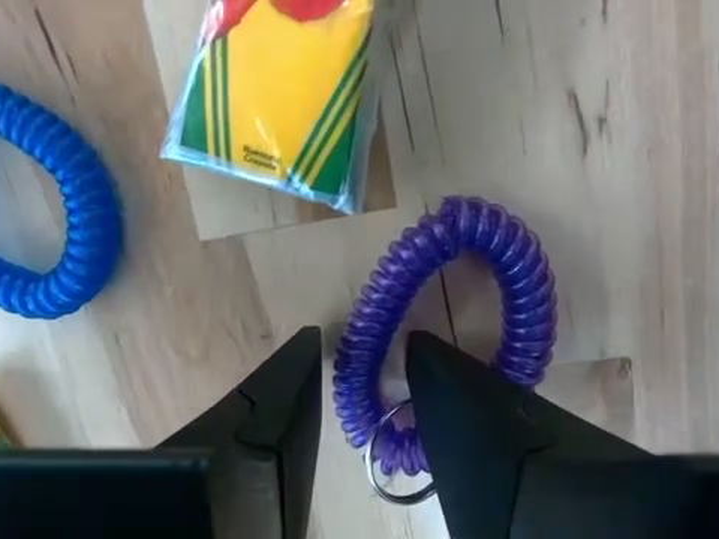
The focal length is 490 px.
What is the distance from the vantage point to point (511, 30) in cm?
7.3

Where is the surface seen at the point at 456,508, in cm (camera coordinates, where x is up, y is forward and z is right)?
(-4.0, 8.2, 1.6)

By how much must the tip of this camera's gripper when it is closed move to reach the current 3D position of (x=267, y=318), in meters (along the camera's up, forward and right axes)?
(0.011, -0.022, -0.018)

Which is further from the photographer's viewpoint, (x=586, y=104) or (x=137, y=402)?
(x=137, y=402)

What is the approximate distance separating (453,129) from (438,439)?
0.176ft

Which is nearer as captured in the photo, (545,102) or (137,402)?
(545,102)

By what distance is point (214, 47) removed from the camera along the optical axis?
0.073m

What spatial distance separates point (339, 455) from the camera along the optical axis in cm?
9.9

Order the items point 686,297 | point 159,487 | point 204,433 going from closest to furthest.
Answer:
1. point 159,487
2. point 204,433
3. point 686,297

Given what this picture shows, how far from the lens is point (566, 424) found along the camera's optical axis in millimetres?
67

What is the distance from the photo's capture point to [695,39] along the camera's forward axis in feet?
0.234

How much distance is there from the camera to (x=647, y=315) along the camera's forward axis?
0.083 m

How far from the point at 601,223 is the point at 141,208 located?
0.254 feet

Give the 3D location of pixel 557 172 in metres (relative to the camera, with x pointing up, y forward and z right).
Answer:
(0.015, 0.078, 0.030)

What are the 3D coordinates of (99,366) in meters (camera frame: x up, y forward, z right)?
(-0.019, 0.094, -0.052)

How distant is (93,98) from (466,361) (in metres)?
0.079

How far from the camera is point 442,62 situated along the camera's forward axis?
7.4cm

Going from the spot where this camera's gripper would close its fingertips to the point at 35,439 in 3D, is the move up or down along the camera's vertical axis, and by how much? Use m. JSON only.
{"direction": "down", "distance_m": 0.018}

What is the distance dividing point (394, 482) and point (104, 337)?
67 mm

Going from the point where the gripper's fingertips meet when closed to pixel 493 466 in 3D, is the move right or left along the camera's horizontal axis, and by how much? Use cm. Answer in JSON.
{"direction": "right", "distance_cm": 1.7}

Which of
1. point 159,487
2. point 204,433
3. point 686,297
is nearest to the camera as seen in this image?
point 159,487

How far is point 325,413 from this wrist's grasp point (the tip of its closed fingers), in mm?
18

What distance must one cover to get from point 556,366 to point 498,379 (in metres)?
0.015

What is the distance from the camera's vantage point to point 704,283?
0.081 meters

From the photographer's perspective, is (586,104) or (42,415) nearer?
(586,104)

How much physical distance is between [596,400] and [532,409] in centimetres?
2.6

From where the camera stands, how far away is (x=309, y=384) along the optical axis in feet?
0.258
